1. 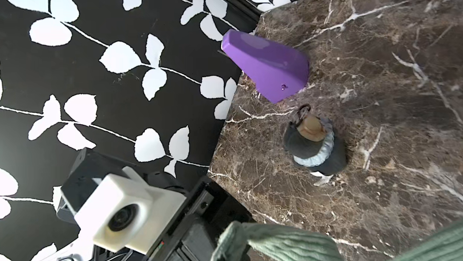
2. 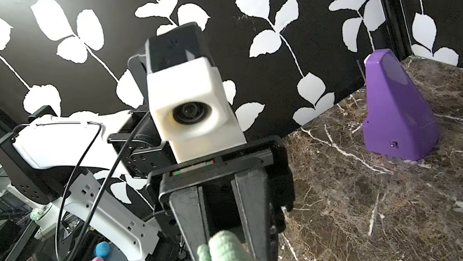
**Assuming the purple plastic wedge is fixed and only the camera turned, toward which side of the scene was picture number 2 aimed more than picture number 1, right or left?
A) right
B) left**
B) left

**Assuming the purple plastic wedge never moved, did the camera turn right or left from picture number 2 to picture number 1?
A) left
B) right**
B) right

